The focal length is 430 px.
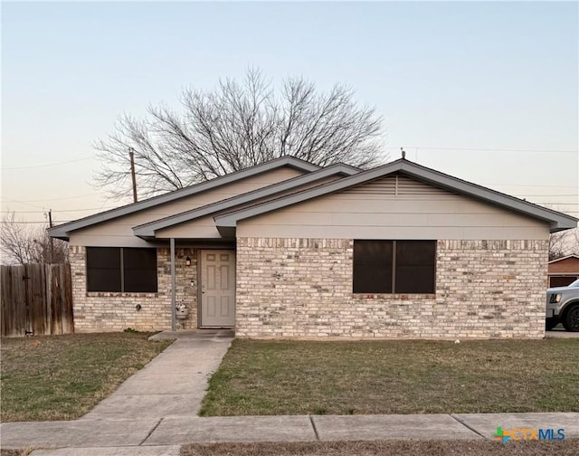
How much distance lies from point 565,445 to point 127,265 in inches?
420

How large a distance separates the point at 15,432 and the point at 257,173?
9.09m

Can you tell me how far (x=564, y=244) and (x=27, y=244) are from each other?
2214 inches

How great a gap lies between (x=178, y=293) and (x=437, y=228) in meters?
7.14

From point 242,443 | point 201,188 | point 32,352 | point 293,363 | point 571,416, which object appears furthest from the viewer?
point 201,188

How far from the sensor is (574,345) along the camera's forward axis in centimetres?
959

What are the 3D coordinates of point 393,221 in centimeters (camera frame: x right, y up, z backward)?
(243, 16, -990)

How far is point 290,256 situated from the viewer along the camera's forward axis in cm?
998

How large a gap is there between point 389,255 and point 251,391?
5322 millimetres

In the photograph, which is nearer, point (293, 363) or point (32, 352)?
point (293, 363)

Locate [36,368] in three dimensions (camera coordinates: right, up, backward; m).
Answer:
(-4.47, -2.49, -7.51)

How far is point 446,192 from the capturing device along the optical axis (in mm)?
9898

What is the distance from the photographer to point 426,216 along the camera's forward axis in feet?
32.5

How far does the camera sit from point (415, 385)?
6074 millimetres

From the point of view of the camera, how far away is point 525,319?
10.0 meters

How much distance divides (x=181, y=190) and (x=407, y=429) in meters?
9.19

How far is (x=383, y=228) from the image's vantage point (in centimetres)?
989

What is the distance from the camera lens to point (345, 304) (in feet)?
32.7

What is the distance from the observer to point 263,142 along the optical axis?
26469 mm

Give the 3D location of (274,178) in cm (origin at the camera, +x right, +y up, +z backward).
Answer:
(-45, 148, -1276)

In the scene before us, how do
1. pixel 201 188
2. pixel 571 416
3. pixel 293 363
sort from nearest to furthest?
pixel 571 416 → pixel 293 363 → pixel 201 188

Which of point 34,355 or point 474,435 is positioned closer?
point 474,435
